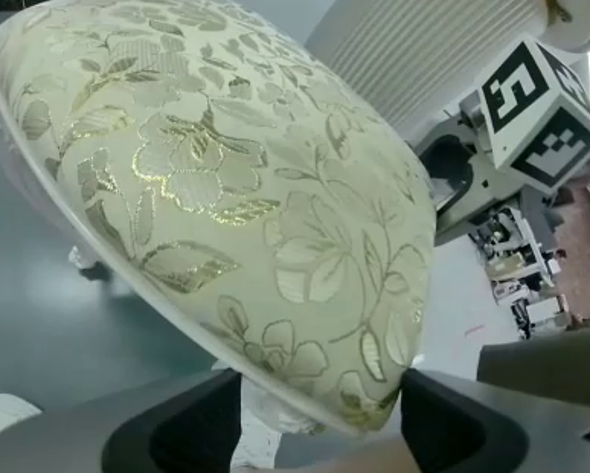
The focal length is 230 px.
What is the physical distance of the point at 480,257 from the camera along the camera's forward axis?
8.192ft

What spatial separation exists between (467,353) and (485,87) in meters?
2.082

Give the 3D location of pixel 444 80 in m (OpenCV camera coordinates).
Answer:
(0.227, -0.255, 0.288)

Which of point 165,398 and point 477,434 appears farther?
point 165,398

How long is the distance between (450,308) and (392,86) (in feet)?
5.935

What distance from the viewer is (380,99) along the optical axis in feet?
1.132

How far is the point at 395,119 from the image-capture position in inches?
14.21

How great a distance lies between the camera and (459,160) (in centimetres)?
21.6

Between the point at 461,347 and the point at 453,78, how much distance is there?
1893 mm

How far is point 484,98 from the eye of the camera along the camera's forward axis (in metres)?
0.119

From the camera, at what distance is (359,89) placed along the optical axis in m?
0.347

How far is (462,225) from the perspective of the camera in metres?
0.182

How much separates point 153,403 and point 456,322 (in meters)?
2.058

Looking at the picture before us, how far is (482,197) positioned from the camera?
156 mm

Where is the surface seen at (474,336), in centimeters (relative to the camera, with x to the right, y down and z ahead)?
(160.0, 86.9, 157.3)

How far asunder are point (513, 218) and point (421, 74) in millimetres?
3702

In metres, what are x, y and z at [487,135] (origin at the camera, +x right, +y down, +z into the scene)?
(0.151, -0.086, 0.143)

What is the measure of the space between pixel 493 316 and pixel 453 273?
1.008m

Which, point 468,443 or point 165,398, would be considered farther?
point 165,398

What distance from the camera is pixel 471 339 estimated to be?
5.014ft
